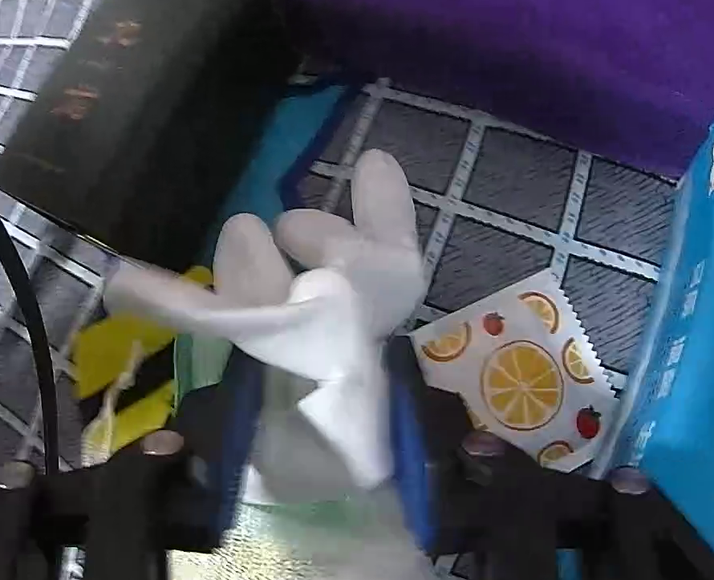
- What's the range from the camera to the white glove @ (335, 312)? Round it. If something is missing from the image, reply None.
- ~10 centimetres
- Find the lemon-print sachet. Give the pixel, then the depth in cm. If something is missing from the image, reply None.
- (529, 377), 15 centimetres
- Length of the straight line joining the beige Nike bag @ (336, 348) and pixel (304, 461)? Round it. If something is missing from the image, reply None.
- None
